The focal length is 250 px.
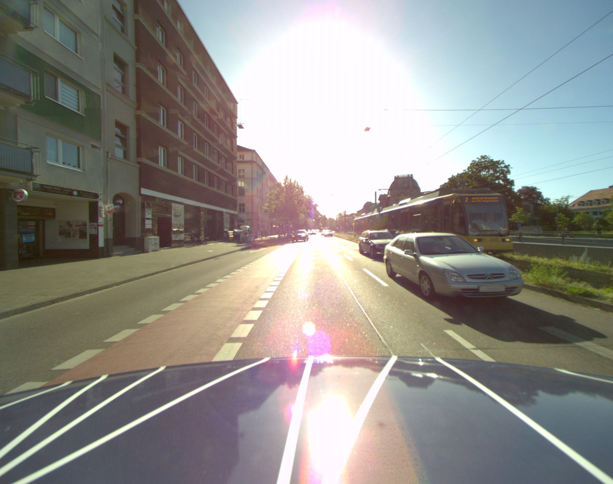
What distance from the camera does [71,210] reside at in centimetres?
1357

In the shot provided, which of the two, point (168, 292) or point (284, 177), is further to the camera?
point (284, 177)

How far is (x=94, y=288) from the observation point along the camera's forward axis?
775cm

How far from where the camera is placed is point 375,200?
125 feet

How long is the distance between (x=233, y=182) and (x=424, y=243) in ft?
107

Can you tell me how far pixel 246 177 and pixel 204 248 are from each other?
29660mm

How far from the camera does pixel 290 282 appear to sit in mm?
8141

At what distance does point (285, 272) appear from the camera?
10.1 meters

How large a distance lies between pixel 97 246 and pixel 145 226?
3552mm

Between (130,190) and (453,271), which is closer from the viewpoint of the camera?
(453,271)

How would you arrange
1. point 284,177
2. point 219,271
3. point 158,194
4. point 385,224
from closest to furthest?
point 219,271
point 158,194
point 385,224
point 284,177

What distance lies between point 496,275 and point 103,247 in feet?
57.3

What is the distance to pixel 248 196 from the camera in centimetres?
4879

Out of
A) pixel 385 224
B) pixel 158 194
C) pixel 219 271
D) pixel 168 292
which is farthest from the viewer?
pixel 385 224

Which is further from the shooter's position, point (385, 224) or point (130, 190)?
point (385, 224)

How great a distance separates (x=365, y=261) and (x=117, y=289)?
10.1 m

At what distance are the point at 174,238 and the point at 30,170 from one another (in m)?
11.4

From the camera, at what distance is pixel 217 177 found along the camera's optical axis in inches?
1158

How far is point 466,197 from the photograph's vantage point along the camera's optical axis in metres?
11.7

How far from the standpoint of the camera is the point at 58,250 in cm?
1372

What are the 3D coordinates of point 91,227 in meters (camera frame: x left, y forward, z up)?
(11.55, 13.52, 0.80)

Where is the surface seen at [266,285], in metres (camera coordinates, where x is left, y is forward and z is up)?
(1.25, 7.85, -1.35)

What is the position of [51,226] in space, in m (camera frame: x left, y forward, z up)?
(13.80, 13.68, 0.85)
